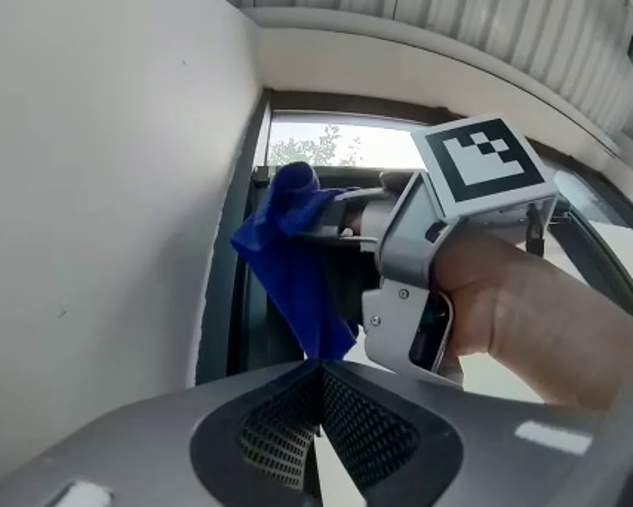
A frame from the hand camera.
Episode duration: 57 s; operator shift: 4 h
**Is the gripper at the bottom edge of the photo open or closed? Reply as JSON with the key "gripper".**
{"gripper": "open"}

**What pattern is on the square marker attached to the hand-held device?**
It has a blocky black-and-white pattern of squares inside a black border.

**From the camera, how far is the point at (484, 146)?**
10.0 centimetres

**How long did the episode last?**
57 seconds

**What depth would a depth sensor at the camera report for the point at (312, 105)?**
94.6 centimetres

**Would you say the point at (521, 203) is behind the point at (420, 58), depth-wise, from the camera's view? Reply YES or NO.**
NO

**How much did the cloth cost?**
I can't tell what the cloth cost from a photo.

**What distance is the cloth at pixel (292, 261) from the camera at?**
16.8 centimetres

